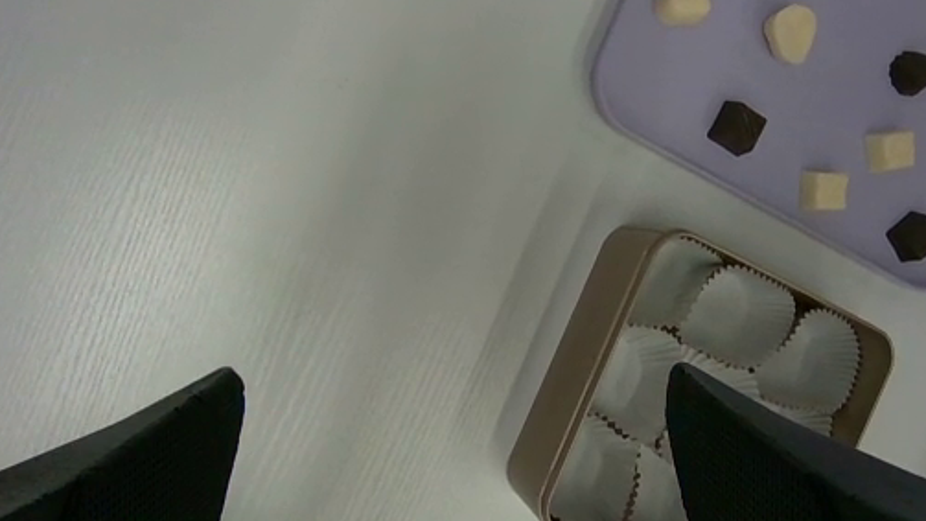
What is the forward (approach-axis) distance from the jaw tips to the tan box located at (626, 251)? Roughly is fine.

0.20 m

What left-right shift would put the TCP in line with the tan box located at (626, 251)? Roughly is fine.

right by 0.10 m

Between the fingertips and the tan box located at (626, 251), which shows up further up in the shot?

the tan box located at (626, 251)

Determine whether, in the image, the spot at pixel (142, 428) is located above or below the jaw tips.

below

